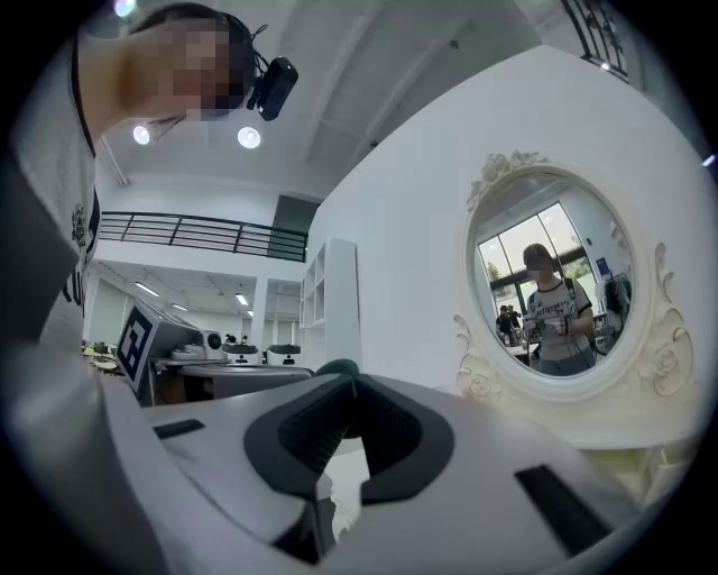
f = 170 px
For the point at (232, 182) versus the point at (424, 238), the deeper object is the point at (232, 182).
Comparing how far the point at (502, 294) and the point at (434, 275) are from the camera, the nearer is the point at (502, 294).
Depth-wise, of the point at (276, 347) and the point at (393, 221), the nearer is the point at (393, 221).
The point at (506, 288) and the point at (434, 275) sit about 27.4 centimetres from each other.
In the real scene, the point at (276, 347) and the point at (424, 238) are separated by 243.4 centimetres, point to point.
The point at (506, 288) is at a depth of 40.2 centimetres.
